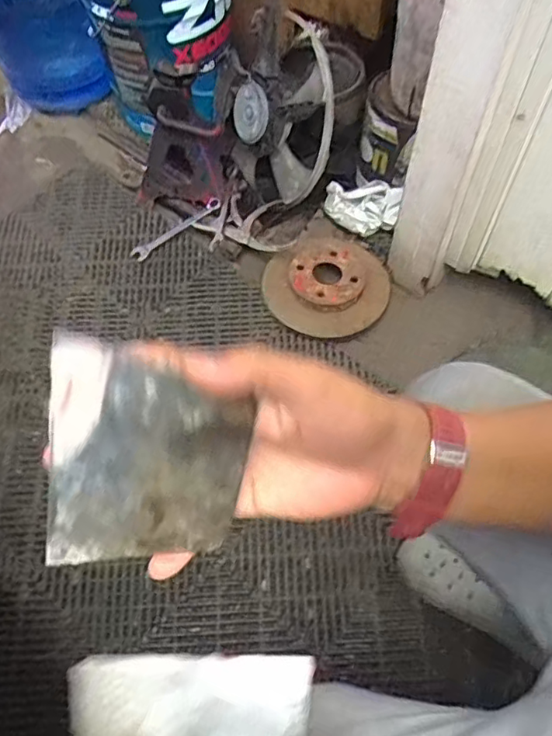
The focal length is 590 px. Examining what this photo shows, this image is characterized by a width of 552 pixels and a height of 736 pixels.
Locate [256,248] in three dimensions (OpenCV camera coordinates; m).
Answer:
(-0.036, -0.224, 1.104)

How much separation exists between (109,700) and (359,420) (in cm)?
23.9

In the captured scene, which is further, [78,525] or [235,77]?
[235,77]

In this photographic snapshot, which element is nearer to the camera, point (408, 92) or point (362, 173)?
point (408, 92)

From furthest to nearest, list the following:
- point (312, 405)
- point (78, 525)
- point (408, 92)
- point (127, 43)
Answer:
point (127, 43), point (408, 92), point (78, 525), point (312, 405)

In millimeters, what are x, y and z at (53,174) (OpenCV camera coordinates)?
(-471, -411, 1256)

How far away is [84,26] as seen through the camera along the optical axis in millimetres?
1132

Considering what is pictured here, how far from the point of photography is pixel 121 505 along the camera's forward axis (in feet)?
1.041

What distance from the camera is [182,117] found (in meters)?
1.051

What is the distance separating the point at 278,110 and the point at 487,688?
0.954 meters

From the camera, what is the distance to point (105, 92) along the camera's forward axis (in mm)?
1262

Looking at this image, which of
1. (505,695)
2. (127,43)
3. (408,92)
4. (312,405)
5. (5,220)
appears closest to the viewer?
(312,405)

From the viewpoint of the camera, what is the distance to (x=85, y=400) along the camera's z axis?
0.912ft

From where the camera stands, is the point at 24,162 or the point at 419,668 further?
the point at 24,162

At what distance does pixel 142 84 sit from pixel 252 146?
0.834ft

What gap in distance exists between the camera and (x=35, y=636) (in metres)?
0.826

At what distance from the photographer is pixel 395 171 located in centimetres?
106.9

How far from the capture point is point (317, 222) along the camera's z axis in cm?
113.7

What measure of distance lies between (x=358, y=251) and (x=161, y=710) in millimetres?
887

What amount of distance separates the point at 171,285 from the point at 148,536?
0.834 meters

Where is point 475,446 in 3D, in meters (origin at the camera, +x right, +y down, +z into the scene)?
(0.109, 0.043, 0.324)

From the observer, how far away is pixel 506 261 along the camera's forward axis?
1028mm

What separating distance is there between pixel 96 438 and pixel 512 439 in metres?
0.224
